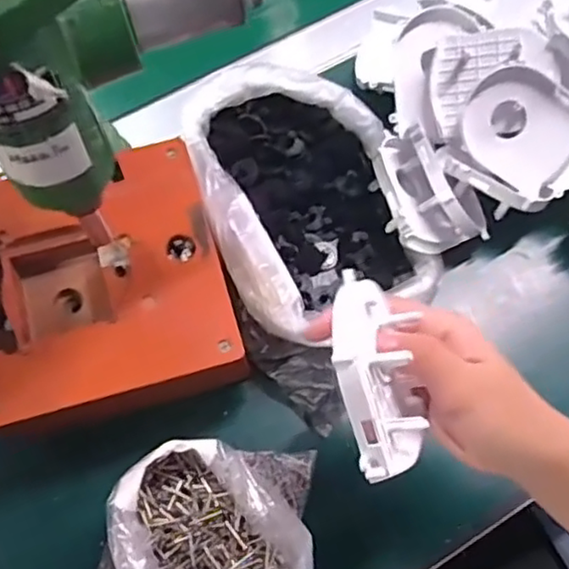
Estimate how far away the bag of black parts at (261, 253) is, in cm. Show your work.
Edge pixels: (206, 87), (317, 343)
Real size ≈ 19.1 cm
Apparent size = √((317 − 206)² + (343 − 87)²) = 279 px
Focal length ≈ 650 px
Depth = focal length × real size ÷ apparent size = 650 × 19.1 ÷ 279 = 44.5 cm
